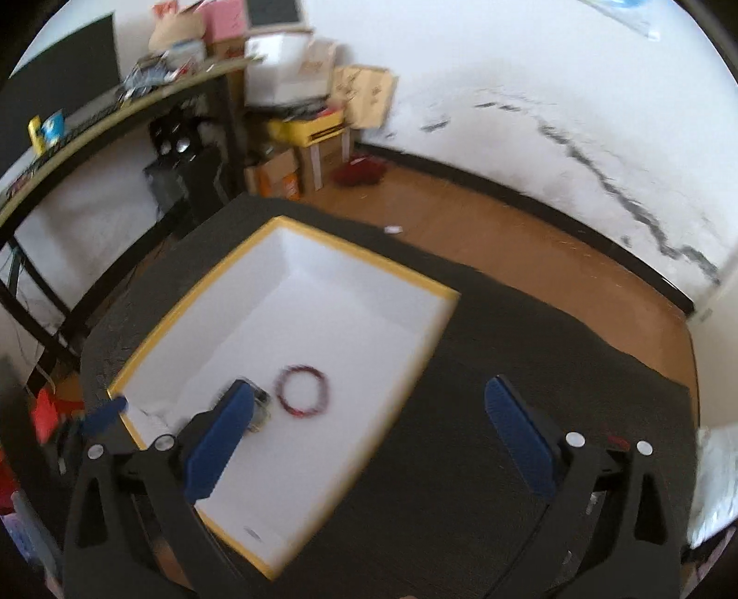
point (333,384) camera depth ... 0.324 m
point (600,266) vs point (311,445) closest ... point (311,445)
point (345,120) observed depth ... 1.272 m
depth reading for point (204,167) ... 0.853 m
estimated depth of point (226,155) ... 0.913 m
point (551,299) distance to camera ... 1.013 m
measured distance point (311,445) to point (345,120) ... 1.481 m
